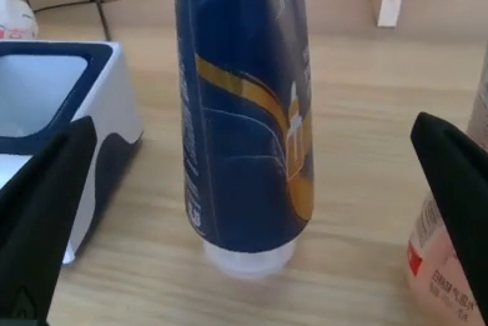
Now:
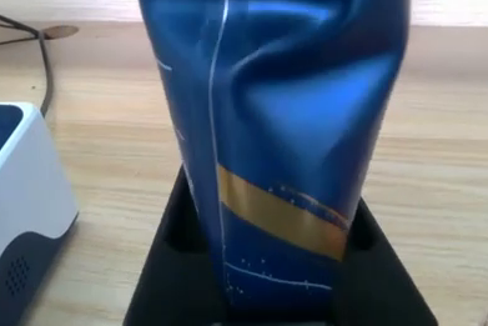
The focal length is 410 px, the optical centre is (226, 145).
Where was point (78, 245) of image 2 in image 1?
[143, 154]
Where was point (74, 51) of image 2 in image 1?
[124, 13]
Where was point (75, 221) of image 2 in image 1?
[141, 137]
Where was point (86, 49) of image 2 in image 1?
[135, 11]
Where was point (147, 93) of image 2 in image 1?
hidden
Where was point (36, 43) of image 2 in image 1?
[94, 5]
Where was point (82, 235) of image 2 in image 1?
[146, 147]
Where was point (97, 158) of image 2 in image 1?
[153, 95]
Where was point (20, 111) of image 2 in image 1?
[110, 48]
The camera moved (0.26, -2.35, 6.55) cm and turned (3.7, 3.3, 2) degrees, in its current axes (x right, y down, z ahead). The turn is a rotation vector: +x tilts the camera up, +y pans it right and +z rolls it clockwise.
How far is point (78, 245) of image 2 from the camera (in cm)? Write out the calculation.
Same point in image 1: (143, 154)
Lens distortion: small
Corrected for the turn = (143, 154) rotated by (-3.7, -3.3, -2) degrees = (119, 184)
Shift in y = 184 - 245 = -61 px
Pixels from centre = 184 - 145 = 39 px
Depth = (focal length × move down - pixels from centre × move ahead) / shift = (410 × (-2.35) - 39 × 6.55) / (-61) = (-963.5 - 255.45) / (-61) = -1218.95 / (-61) = 20.0 cm
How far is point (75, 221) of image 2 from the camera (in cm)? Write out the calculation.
Same point in image 1: (141, 137)
Lens distortion: small
Corrected for the turn = (141, 137) rotated by (-3.7, -3.3, -2) degrees = (116, 167)
Shift in y = 167 - 221 = -54 px
Pixels from centre = 167 - 145 = 22 px
Depth = (focal length × move down - pixels from centre × move ahead) / shift = (410 × (-2.35) - 22 × 6.55) / (-54) = (-963.5 - 144.1) / (-54) = -1107.6 / (-54) = 20.5 cm
